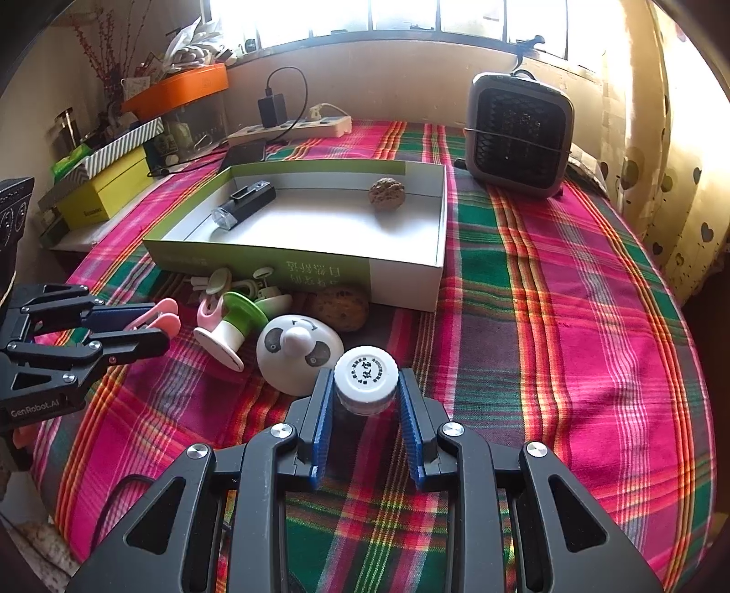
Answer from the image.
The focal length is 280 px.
object width the small white-capped bottle at (365, 379) - 26 mm
camera range to the small white-capped bottle at (365, 379) - 112 mm
closer to camera (the grey heater at (518, 135) vs the panda toy at (299, 354)) - The panda toy
